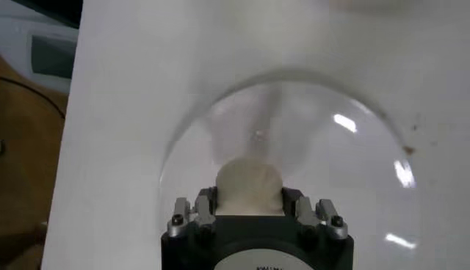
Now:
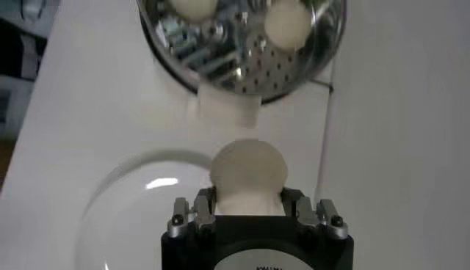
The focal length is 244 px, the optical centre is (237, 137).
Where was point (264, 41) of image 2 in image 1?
out of view
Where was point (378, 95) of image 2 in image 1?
out of view
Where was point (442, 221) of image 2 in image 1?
out of view
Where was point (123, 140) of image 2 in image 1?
[213, 52]
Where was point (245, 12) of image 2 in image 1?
out of view
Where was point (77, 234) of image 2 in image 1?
[162, 186]
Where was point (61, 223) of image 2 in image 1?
[140, 171]
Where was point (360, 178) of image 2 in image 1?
out of view
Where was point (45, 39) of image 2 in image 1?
out of view
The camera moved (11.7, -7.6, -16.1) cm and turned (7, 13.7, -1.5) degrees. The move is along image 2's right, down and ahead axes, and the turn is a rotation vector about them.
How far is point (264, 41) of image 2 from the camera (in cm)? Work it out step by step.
Match in image 1: out of view, so can't triangulate
Depth by eye ≈ 39.1 cm
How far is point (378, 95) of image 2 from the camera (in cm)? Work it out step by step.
Match in image 1: out of view, so can't triangulate
Depth by eye ≈ 62.5 cm
